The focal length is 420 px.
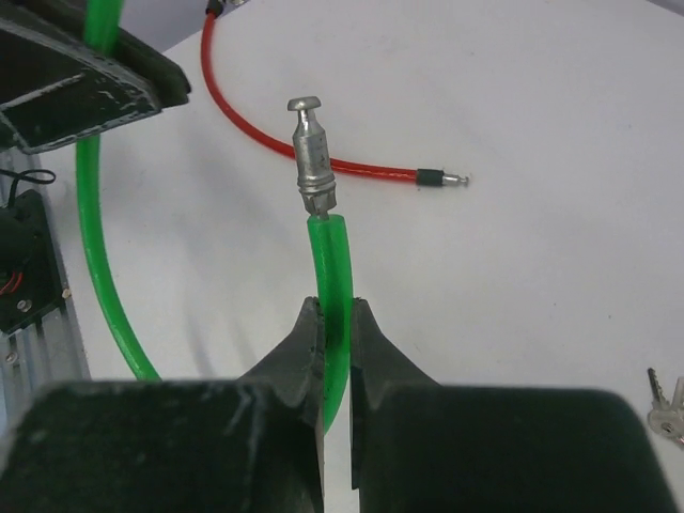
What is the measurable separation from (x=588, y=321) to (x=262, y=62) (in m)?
0.498

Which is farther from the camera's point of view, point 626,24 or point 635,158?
point 626,24

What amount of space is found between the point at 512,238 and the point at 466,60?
0.239m

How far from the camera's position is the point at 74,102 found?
18.9cm

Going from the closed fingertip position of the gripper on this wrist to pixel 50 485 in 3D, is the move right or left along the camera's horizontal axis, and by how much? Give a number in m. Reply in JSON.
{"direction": "left", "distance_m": 0.020}

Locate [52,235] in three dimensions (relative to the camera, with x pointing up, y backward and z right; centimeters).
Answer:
(2.9, -49.7, -35.1)

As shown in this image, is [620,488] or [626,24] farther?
[626,24]

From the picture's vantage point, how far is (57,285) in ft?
1.481

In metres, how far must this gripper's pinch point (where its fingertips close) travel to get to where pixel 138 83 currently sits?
0.130

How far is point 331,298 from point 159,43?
0.719 metres

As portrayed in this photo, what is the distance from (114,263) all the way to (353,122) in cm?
30.7

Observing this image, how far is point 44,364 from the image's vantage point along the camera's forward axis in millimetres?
417

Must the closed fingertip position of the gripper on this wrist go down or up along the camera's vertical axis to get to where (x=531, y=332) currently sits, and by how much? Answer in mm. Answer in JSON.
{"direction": "down", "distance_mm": 39}

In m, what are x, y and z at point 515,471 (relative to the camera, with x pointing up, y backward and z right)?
(-0.016, -0.030, 0.013)

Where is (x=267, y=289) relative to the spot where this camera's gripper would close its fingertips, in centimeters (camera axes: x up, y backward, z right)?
(-1.0, -24.5, -7.0)

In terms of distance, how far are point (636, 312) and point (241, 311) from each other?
326 mm

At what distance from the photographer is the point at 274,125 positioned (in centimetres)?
49.7

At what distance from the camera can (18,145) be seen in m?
0.203

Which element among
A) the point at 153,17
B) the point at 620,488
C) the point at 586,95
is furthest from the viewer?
the point at 153,17

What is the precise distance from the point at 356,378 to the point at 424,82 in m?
0.459

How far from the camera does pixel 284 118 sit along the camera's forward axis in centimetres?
49.9

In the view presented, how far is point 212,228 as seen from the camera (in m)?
0.445

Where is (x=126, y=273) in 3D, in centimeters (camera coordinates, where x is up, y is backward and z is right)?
(-1.5, -44.4, -23.3)

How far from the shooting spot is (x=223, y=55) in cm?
59.2

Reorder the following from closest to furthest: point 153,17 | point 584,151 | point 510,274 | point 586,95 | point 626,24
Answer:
point 510,274 < point 584,151 < point 586,95 < point 626,24 < point 153,17

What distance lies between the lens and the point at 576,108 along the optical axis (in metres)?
0.408

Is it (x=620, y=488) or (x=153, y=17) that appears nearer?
(x=620, y=488)
